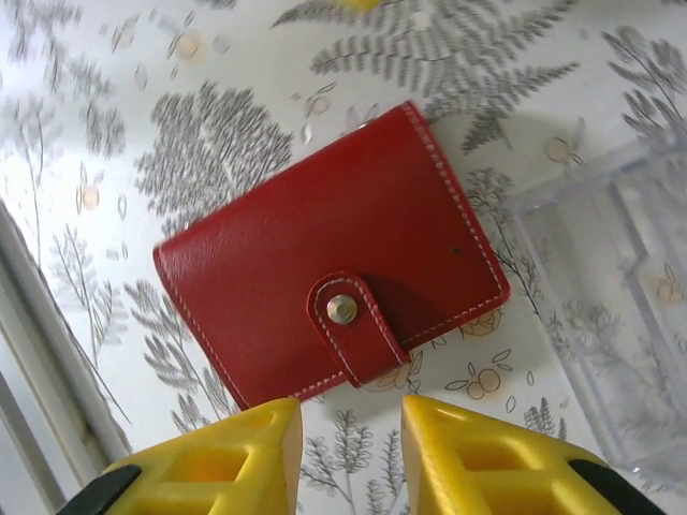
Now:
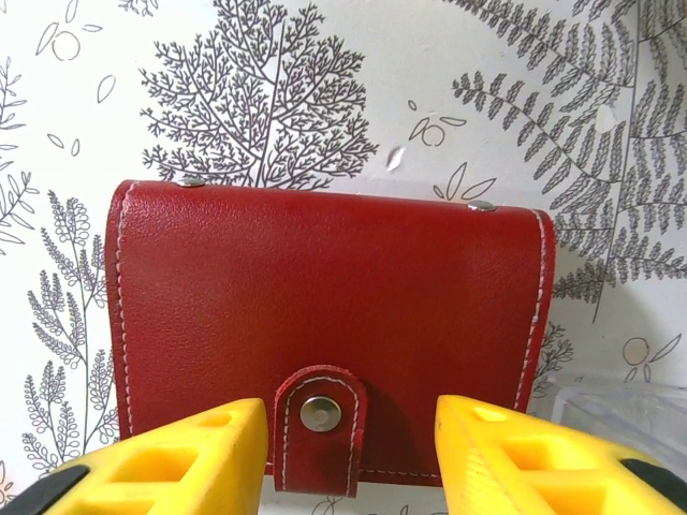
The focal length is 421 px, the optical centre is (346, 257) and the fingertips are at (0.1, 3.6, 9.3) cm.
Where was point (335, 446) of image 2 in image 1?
[368, 328]
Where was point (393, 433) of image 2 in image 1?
[404, 300]
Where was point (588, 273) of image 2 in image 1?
[482, 120]
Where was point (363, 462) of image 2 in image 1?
[399, 333]
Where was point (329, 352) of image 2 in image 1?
[323, 266]
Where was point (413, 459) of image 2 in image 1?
[433, 312]
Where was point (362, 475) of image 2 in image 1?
[407, 345]
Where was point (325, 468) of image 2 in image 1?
[373, 349]
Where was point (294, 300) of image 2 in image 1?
[284, 249]
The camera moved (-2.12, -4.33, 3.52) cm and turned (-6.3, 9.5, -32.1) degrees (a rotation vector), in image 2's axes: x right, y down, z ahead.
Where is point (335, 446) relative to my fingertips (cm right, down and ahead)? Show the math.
Match in image 1: (368, 328)
Lens distortion: small
Corrected for the turn = (368, 328) rotated by (6.3, -9.5, 32.1) degrees = (273, 266)
Disparity in y = 266 - 446 = -180 px
Pixels from centre = 266 - 257 = 9 px
Depth = (focal length · move down - pixels from centre · move ahead) / disparity = (421 · (-4.33) - 9 · 3.52) / (-180) = (-1822.93 - 31.68) / (-180) = -1854.61 / (-180) = 10.3 cm
Right of the camera = (x - centre x) · depth / focal length = (335 - 346) · 10.3 / 421 = -0.3 cm
Down from the camera = (y - centre y) · depth / focal length = (446 - 257) · 10.3 / 421 = 4.6 cm
Offset = (right, down, depth) - fingertips = (-0.3, 4.6, 10.3) - (0.1, 3.6, 9.3) = (-0.4, 1.0, 1.0) cm
If I closed now, would that point be between the fingertips? maybe
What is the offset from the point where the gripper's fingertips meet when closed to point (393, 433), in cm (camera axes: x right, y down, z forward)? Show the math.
Match in image 1: (404, 300)
Lens distortion: small
Corrected for the turn = (404, 300) rotated by (6.3, -9.5, 32.1) degrees = (318, 261)
Disparity in y = 261 - 433 = -172 px
Pixels from centre = 261 - 257 = 4 px
Depth = (focal length · move down - pixels from centre · move ahead) / disparity = (421 · (-4.33) - 4 · 3.52) / (-172) = (-1822.93 - 14.08) / (-172) = -1837.01 / (-172) = 10.7 cm
Right of the camera = (x - centre x) · depth / focal length = (393 - 346) · 10.7 / 421 = 1.2 cm
Down from the camera = (y - centre y) · depth / focal length = (433 - 257) · 10.7 / 421 = 4.5 cm
Offset = (right, down, depth) - fingertips = (1.2, 4.5, 10.7) - (0.1, 3.6, 9.3) = (1.1, 0.9, 1.4) cm
If I closed now, would that point be between the fingertips? maybe
